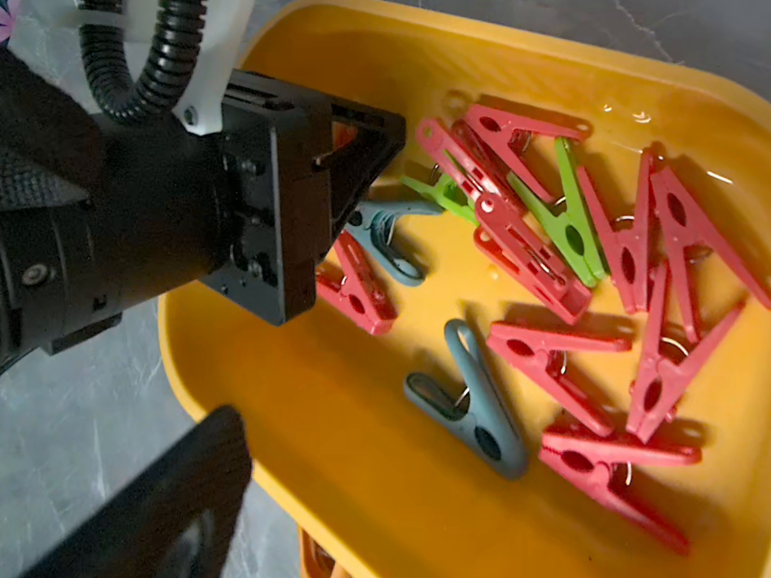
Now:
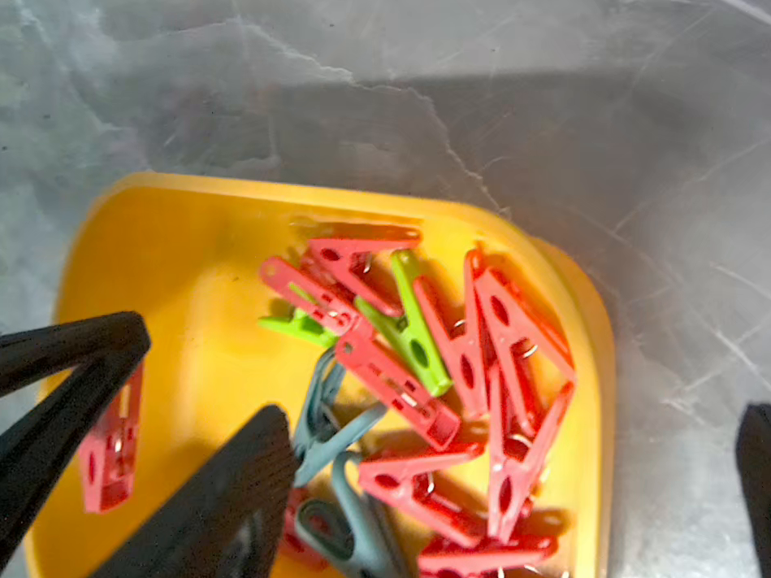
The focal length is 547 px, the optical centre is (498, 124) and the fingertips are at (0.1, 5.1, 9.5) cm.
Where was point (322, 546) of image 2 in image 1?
[430, 407]
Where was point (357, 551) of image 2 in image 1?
[471, 411]
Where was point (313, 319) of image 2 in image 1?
[459, 188]
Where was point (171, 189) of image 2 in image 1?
[351, 9]
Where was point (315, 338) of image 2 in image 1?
[457, 208]
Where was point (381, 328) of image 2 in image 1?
[533, 209]
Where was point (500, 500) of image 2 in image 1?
[645, 398]
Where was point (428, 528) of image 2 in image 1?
[555, 407]
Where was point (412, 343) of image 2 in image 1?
[567, 228]
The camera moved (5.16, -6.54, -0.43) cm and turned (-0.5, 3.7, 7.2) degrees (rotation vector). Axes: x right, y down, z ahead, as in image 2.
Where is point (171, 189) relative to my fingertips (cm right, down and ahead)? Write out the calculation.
Same point in image 1: (351, 9)
Lens distortion: small
With the camera's turn undone = (351, 9) rotated by (0.5, -3.7, -7.2) degrees = (298, 24)
Disparity in y = 24 - 189 = -165 px
Pixels from centre = 24 - 124 = -100 px
Depth = (focal length · move down - pixels from centre · move ahead) / disparity = (547 · (-6.54) - (-100) · (-0.43)) / (-165) = (-3577.38 - 43) / (-165) = -3620.38 / (-165) = 21.9 cm
Right of the camera ≈ -13.2 cm
Down from the camera ≈ 2.4 cm
Offset = (right, down, depth) - fingertips = (-13.2, 2.4, 21.9) - (0.1, 5.1, 9.5) = (-13.3, -2.7, 12.4) cm
Between the fingers? no
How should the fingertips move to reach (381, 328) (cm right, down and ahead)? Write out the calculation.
Same point in image 1: (533, 209)
Lens distortion: small
With the camera's turn undone = (533, 209) rotated by (0.5, -3.7, -7.2) degrees = (508, 201)
Disparity in x = 508 - 381 = 127 px
Pixels from centre = 508 - 498 = 10 px
Depth = (focal length · move right - pixels from centre · move ahead) / disparity = (547 · 5.16 - 10 · (-0.43)) / 127 = (2822.52 - (-4.3)) / 127 = 2826.82 / 127 = 22.3 cm
Right of the camera ≈ -4.8 cm
Down from the camera ≈ 7.8 cm
Offset = (right, down, depth) - fingertips = (-4.8, 7.8, 22.3) - (0.1, 5.1, 9.5) = (-4.9, 2.7, 12.8) cm
Between the fingers? no
